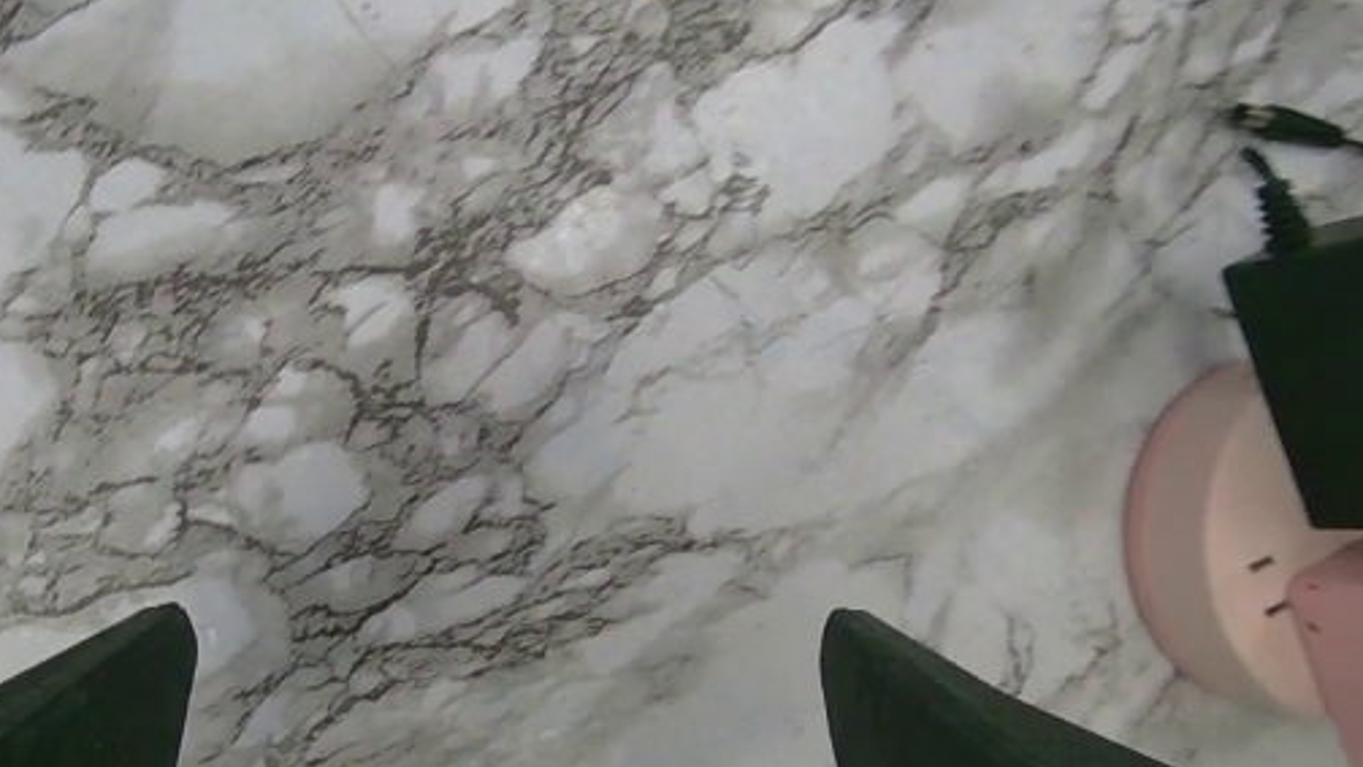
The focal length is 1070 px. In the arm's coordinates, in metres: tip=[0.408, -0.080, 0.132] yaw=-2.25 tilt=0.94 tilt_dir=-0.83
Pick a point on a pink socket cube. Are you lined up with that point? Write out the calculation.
Pink socket cube: pixel (1353, 594)
Where the gripper would land if it went straight down: (438, 603)
Error right in the image ≈ 0.218 m
Error up in the image ≈ 0.000 m
Image right, in the arm's axes = (cos(yaw), sin(yaw)) = (cos(-2.25), sin(-2.25)) = (-0.628, -0.778)
Image up, in the arm's axes = (-sin(yaw), cos(yaw)) = (0.778, -0.628)
Move = error right × image right + error up × image up = 0.218 × (-0.628, -0.778) + 0.000 × (0.778, -0.628) = (-0.137, -0.170) m
Target = tip + move = (0.408, -0.080) + (-0.137, -0.170) = (0.271, -0.250) m
Length of the move = √((-0.137)² + (-0.170)²) = 0.218 m
Lined up (within 0.02 m)? 0.218 ≥ 0.02, so no
